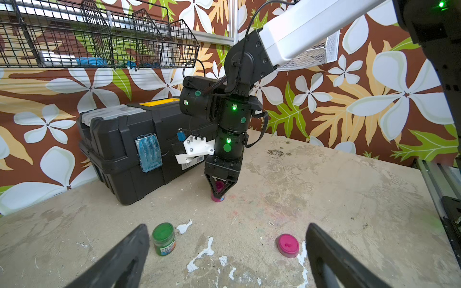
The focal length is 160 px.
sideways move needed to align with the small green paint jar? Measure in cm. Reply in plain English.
My estimate is 10.6 centimeters to the left.
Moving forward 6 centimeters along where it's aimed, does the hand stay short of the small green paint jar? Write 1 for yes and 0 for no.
1
